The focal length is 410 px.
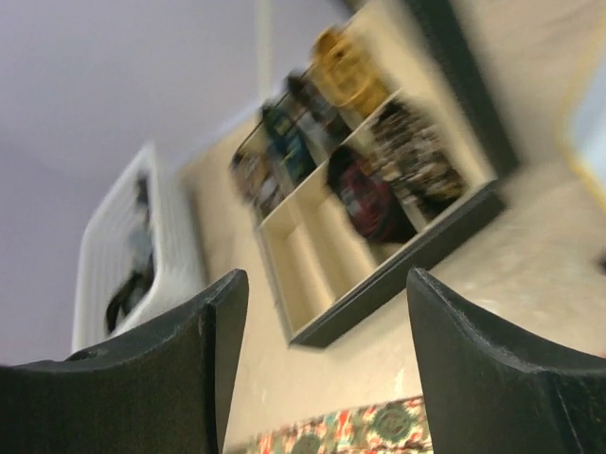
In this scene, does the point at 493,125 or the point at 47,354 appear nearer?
the point at 493,125

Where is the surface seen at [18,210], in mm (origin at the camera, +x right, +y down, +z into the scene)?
(-532, -31, 802)

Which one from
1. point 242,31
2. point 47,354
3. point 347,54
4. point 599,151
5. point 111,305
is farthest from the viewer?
point 47,354

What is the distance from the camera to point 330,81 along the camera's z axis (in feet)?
1.48

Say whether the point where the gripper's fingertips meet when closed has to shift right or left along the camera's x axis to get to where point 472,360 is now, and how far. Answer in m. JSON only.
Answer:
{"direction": "right", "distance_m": 0.024}

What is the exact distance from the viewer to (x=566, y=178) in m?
0.32

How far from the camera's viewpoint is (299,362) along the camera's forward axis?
0.46 m

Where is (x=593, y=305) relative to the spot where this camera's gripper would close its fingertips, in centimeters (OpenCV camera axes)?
(19.8, 3.8, 12.6)

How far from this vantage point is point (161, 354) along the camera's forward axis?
7.6 cm

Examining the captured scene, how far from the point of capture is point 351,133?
0.41 meters

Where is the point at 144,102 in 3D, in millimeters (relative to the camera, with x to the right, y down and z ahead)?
(-292, -230, 783)

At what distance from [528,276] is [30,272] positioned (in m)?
0.83

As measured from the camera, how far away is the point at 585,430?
4.8cm

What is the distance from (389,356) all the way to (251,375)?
0.20 metres

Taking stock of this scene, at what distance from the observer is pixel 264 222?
0.49m

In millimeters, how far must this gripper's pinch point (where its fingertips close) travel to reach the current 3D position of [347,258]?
258

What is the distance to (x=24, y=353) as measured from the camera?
746 millimetres

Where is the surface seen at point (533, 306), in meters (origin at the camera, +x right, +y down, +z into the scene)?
(0.178, 0.062, 0.303)

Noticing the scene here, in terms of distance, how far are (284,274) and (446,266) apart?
0.566 feet

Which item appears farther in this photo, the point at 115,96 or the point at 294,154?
the point at 115,96

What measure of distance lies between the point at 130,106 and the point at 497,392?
0.85 m

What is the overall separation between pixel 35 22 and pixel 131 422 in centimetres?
76.0

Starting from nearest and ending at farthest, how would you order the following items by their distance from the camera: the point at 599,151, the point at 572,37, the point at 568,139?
the point at 599,151, the point at 568,139, the point at 572,37

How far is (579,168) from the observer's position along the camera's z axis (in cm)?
31.2

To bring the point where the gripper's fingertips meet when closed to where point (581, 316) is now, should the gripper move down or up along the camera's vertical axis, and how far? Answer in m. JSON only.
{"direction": "down", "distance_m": 0.046}

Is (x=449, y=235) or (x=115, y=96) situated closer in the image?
(x=449, y=235)

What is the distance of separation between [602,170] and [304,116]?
12.19 inches
